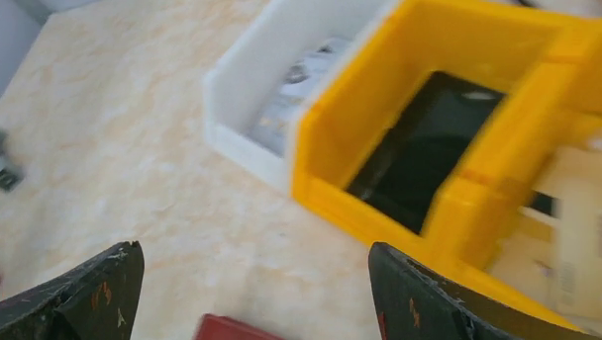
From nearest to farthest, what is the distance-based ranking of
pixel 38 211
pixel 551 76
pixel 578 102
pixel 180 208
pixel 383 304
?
pixel 383 304
pixel 551 76
pixel 578 102
pixel 180 208
pixel 38 211

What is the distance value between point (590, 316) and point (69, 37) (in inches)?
31.22

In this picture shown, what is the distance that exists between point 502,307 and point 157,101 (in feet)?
1.625

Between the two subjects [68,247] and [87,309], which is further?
[68,247]

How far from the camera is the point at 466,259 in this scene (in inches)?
9.95

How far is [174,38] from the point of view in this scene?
0.581 m

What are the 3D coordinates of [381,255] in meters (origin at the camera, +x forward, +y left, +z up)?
(0.136, -0.025, -0.027)

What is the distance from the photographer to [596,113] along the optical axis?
0.990 feet

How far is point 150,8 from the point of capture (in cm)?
65.2

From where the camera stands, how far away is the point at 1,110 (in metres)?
0.676

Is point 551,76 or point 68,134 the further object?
point 68,134

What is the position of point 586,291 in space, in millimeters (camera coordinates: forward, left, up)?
(250, -160, -69)

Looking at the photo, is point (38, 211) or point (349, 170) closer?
point (349, 170)

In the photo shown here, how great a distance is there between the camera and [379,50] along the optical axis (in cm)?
32.3

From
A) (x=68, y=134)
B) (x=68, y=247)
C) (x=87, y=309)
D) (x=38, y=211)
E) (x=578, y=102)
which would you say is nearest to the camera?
(x=87, y=309)

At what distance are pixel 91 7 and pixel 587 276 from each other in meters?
0.803

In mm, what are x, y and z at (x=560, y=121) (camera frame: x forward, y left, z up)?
(277, -158, 30)

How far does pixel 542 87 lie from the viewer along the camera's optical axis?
254mm

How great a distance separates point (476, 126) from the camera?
1.103 ft

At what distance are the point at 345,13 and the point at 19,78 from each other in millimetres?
620

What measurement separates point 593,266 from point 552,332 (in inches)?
8.49

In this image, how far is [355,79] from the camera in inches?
12.46

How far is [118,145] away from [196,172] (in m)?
0.140
